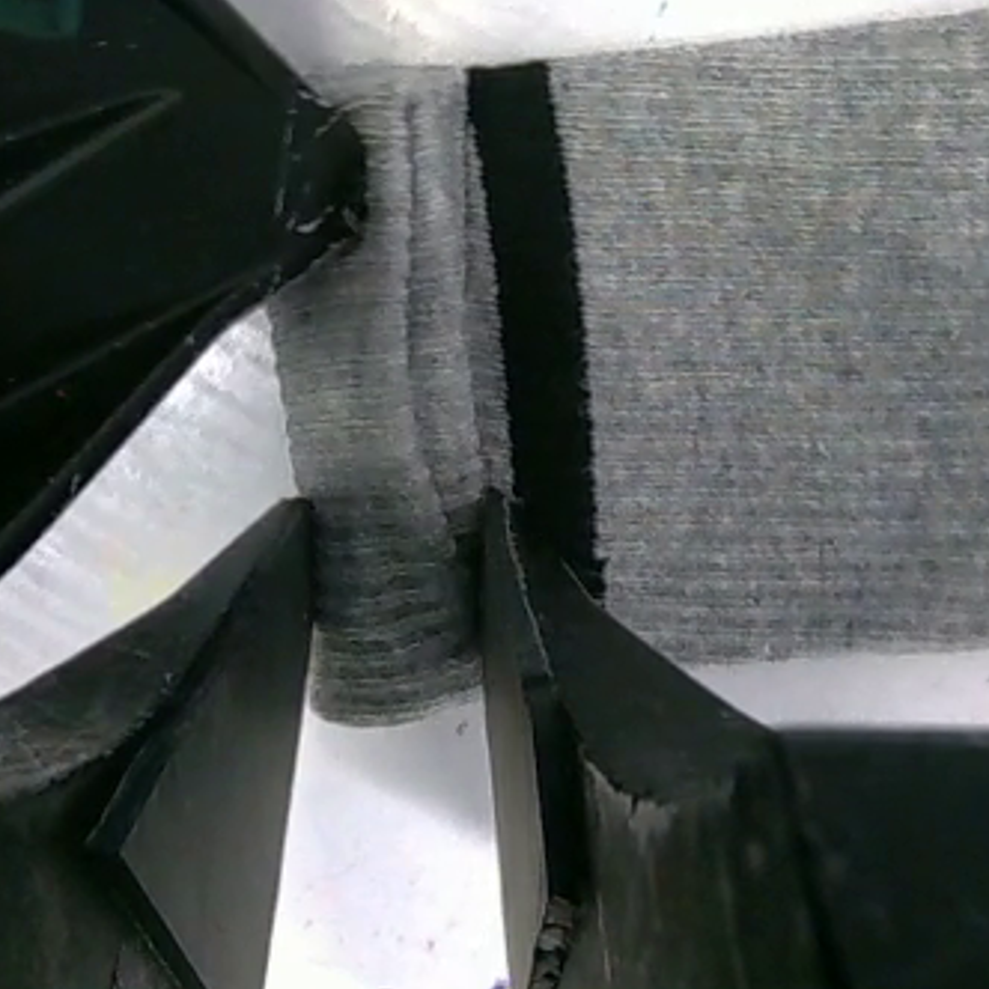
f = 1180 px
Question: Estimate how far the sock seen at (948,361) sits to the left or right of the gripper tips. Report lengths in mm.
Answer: right by 68 millimetres

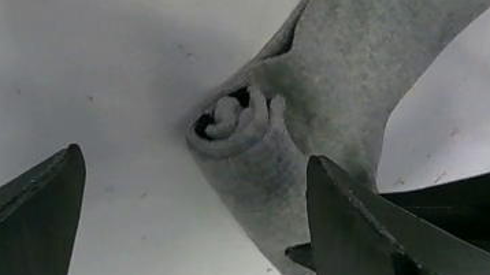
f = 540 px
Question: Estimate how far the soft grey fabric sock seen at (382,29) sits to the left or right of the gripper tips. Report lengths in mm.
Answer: right by 72 millimetres

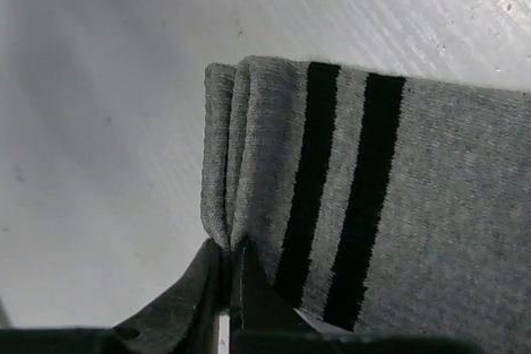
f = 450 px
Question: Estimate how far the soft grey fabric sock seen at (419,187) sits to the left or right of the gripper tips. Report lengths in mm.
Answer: right by 55 millimetres

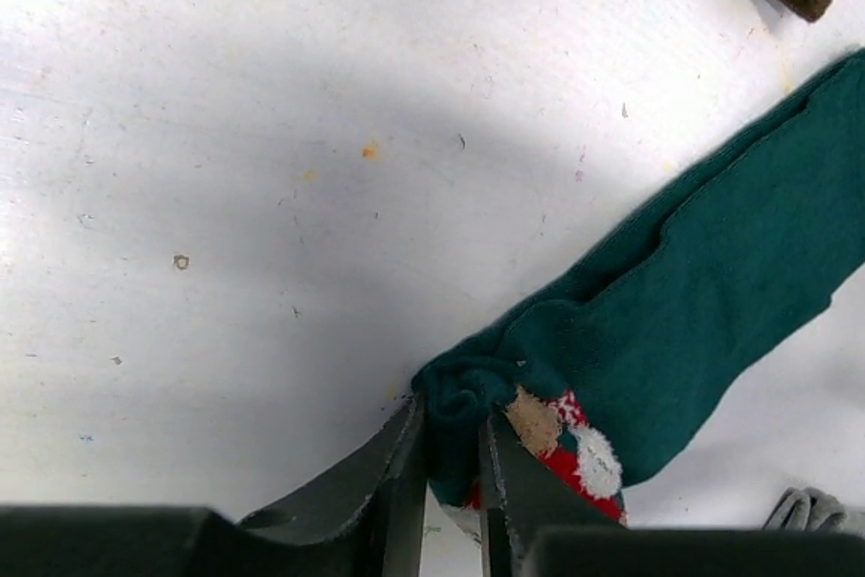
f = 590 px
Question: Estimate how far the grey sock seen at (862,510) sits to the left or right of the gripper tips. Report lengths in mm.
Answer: right by 242 millimetres

